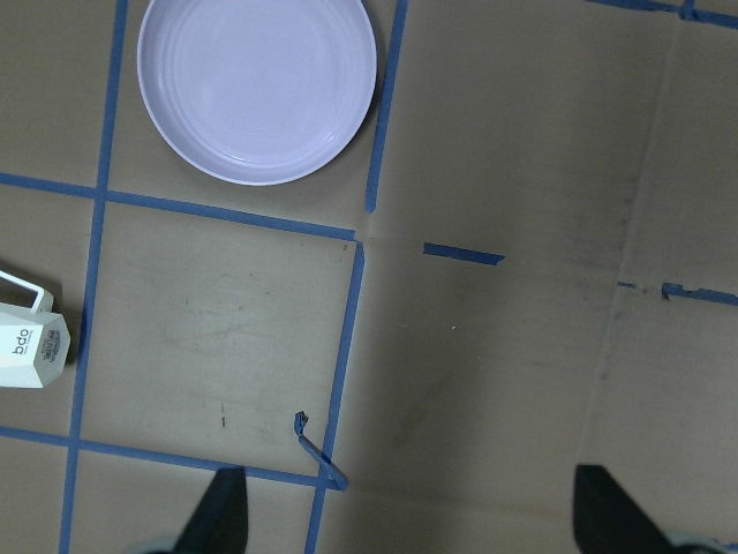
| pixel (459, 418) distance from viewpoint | 51 cm |
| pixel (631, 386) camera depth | 50 cm |
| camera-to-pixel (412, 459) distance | 51 cm |
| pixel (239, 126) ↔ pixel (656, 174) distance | 37 cm |
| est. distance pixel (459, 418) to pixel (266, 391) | 18 cm |
